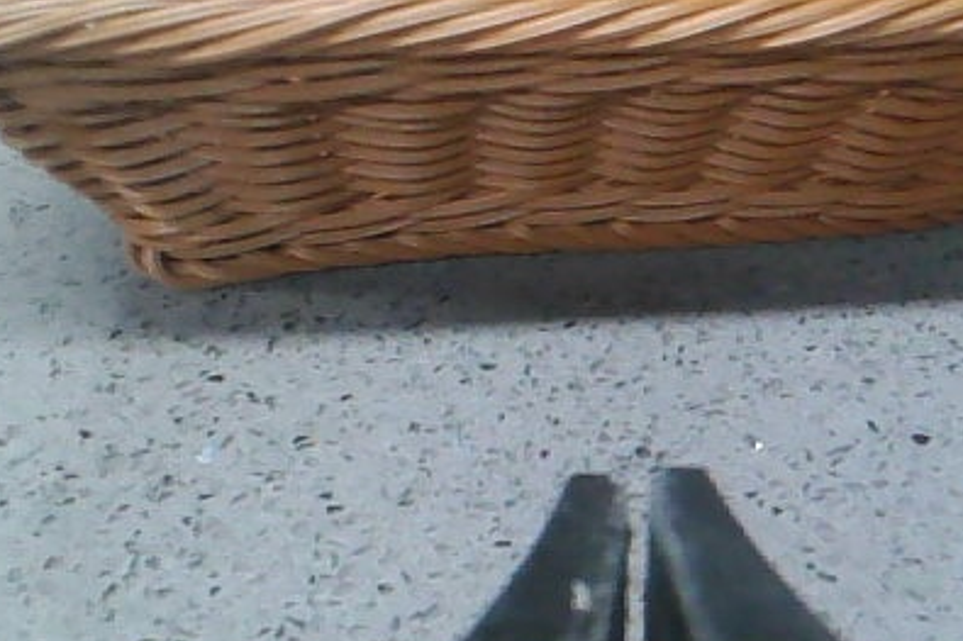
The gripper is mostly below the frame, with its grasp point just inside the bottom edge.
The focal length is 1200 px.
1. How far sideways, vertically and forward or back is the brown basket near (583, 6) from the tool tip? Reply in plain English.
6 mm left, 47 mm up and 76 mm forward to reach the brown basket near (583, 6).
